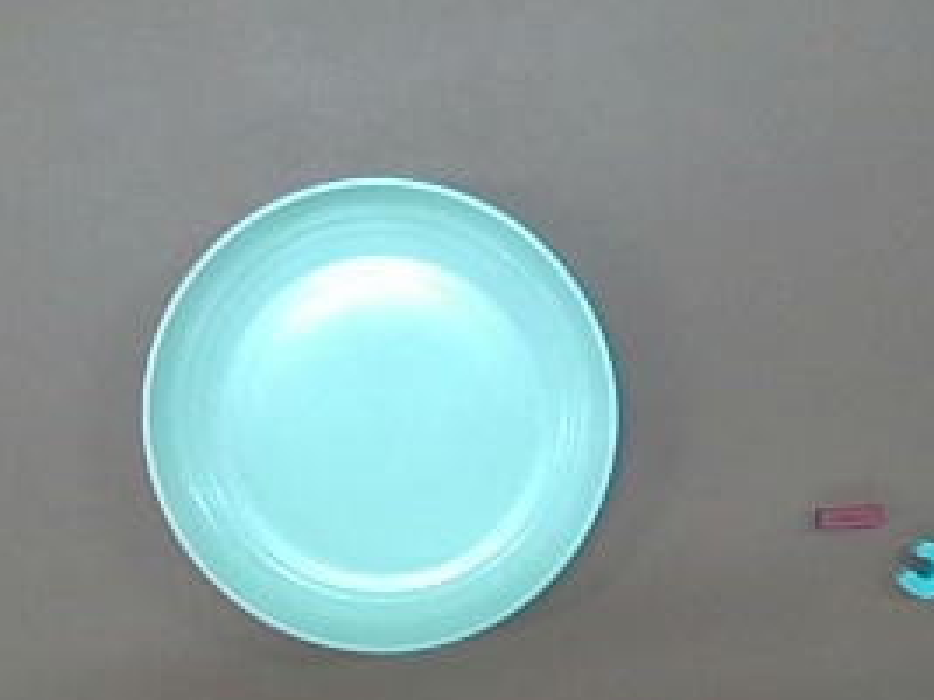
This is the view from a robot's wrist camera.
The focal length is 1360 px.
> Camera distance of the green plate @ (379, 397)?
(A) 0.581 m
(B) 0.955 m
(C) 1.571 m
A
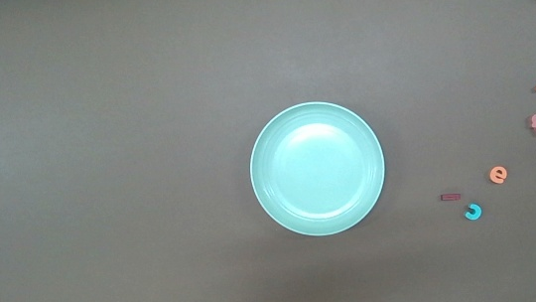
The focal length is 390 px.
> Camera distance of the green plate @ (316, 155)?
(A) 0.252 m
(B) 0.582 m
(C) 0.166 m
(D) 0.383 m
B
